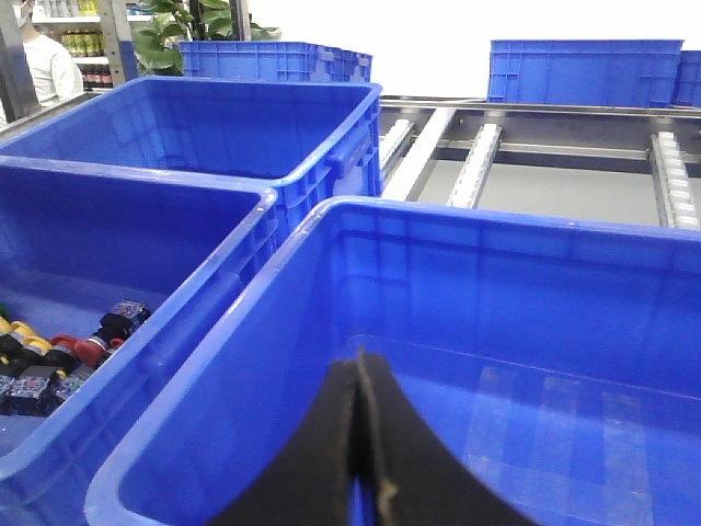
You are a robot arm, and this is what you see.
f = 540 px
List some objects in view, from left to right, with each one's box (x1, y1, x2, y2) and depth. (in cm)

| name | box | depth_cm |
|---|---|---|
| blue plastic bin | [0, 157, 277, 526] | 65.5 |
| blue plastic bin | [0, 78, 382, 242] | 84.8 |
| black plastic part | [4, 366, 57, 416] | 51.2 |
| yellow plastic part | [11, 321, 36, 339] | 58.6 |
| yellow plastic part | [23, 335, 51, 354] | 56.7 |
| black plastic part | [38, 348, 78, 374] | 54.8 |
| red plastic part | [49, 334, 78, 352] | 56.4 |
| red plastic part | [73, 340, 104, 368] | 55.2 |
| blue plastic bin | [85, 197, 701, 526] | 49.4 |
| black plastic part | [93, 315, 130, 345] | 57.1 |
| blue plastic bin | [180, 42, 371, 82] | 161.0 |
| blue plastic bin | [489, 41, 682, 107] | 127.3 |
| blue plastic bin | [674, 50, 701, 106] | 146.3 |

